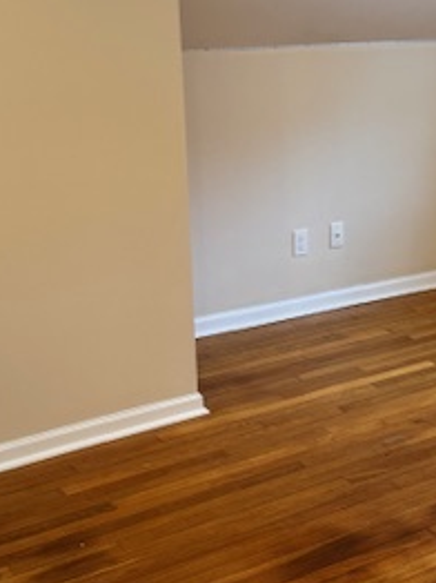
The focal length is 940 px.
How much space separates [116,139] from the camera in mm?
3164

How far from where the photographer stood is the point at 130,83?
3.13 metres

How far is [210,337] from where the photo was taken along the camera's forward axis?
436 centimetres

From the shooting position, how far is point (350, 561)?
261cm

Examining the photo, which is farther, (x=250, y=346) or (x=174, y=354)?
(x=250, y=346)

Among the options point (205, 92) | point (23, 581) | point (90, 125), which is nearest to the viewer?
point (23, 581)

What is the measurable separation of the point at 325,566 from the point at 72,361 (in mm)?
1181

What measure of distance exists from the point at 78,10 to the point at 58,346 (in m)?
1.09

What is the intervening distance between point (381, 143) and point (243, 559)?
2.48 m

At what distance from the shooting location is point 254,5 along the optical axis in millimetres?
3908

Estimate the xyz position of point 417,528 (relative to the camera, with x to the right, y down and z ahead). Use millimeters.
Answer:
(596, 711, 2749)

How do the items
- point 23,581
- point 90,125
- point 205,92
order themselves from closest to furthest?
point 23,581, point 90,125, point 205,92

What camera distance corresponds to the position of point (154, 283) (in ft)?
11.0

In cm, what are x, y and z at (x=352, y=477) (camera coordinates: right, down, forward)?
(45, 61, 306)

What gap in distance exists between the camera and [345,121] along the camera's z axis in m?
4.41

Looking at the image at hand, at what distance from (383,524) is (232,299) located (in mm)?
1803

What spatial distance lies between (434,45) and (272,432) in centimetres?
221

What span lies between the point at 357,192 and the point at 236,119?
74 cm

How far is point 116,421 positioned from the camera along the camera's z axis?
3428 millimetres

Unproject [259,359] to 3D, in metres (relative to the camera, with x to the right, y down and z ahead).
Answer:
(0.18, 0.30, 4.07)

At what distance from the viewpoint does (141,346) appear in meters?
3.41

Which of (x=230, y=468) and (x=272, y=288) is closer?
(x=230, y=468)

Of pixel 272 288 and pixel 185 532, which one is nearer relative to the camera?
pixel 185 532
